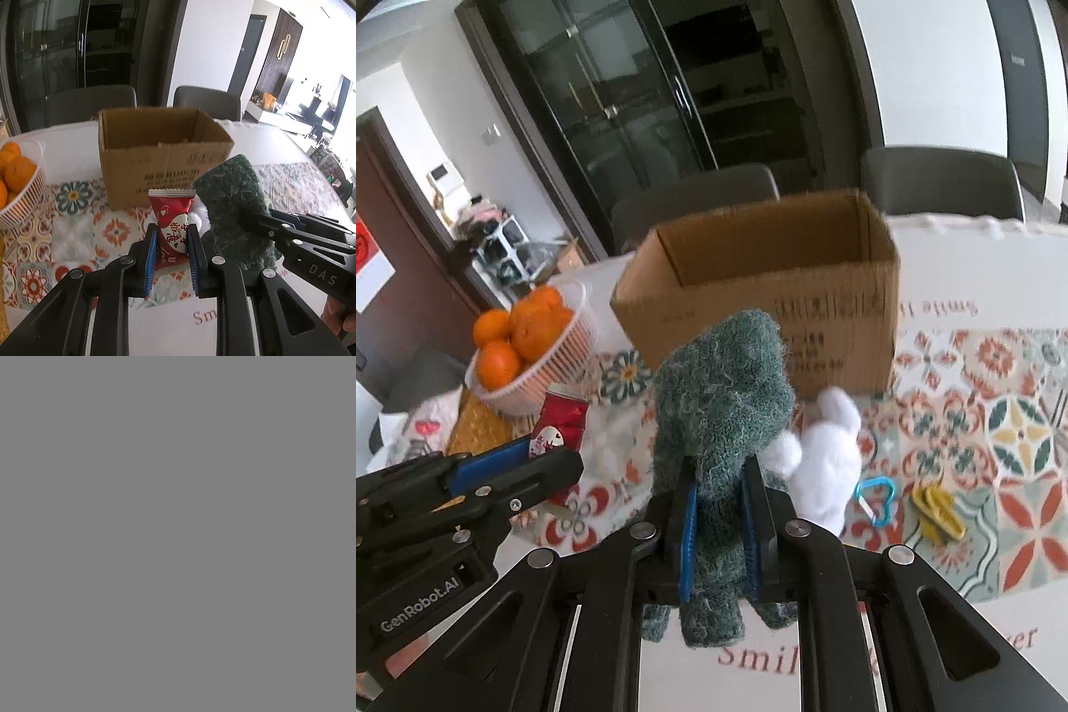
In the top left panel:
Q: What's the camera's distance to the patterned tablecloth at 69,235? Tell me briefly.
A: Around 26.4 cm.
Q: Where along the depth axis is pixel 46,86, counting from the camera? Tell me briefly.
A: I'd estimate 96.6 cm.
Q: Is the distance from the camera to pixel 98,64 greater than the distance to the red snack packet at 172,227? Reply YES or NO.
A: YES
